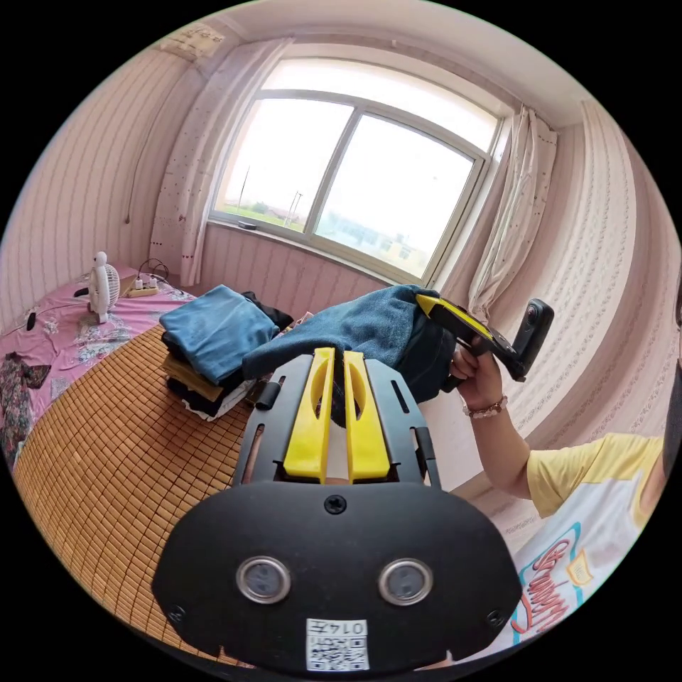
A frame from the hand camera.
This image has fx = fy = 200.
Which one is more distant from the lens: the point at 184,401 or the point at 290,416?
The point at 184,401 is deeper.
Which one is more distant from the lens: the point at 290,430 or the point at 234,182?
The point at 234,182 is deeper.
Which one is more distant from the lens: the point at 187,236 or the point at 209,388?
The point at 187,236 is deeper.
